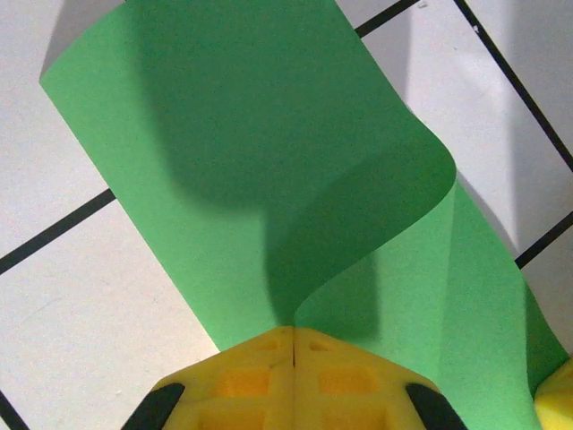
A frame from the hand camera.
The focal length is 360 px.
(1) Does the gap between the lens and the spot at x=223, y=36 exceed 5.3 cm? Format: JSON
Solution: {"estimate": true}
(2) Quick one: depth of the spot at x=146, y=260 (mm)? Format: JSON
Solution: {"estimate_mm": 110}
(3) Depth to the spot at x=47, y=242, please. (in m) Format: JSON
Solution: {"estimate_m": 0.106}
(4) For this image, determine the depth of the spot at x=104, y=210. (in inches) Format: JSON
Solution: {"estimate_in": 4.3}
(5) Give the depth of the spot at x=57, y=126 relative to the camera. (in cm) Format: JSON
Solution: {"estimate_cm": 10.9}
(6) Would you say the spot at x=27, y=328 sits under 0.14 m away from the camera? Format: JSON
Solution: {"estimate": true}
